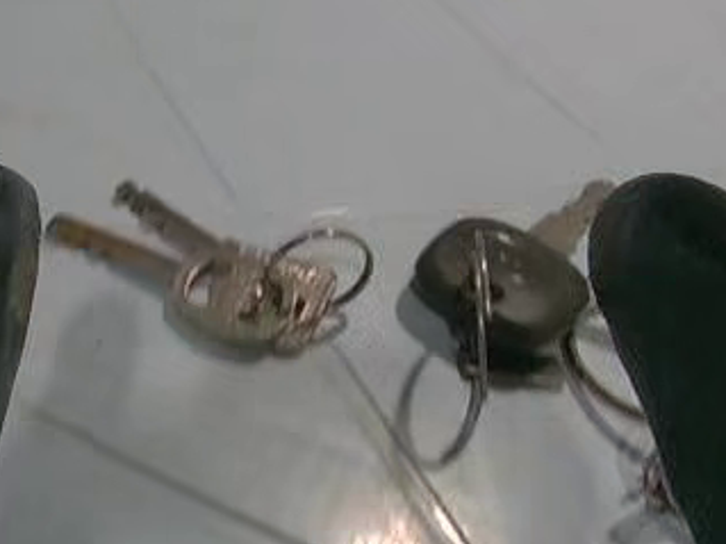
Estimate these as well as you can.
the black-headed key at (501, 274) ↔ point (688, 285) distance: 0.114 m.
range to the black-headed key at (501, 274): 0.204 m.
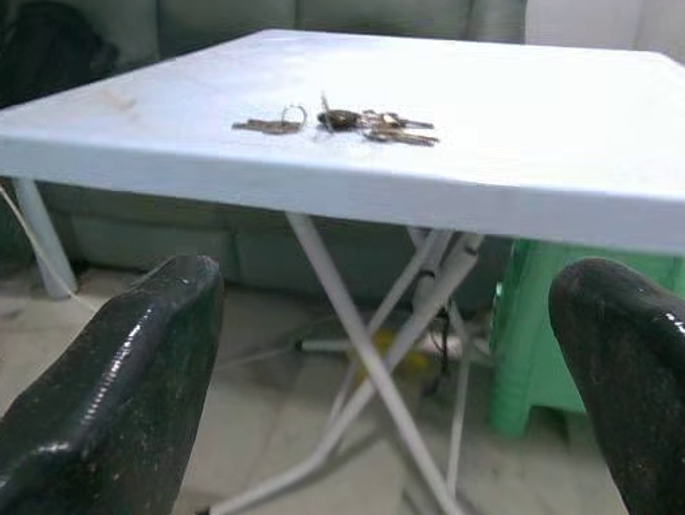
the keys at (337, 124) ↔ point (186, 101) distance: 0.193 m.
range to point (85, 156): 0.468 m.
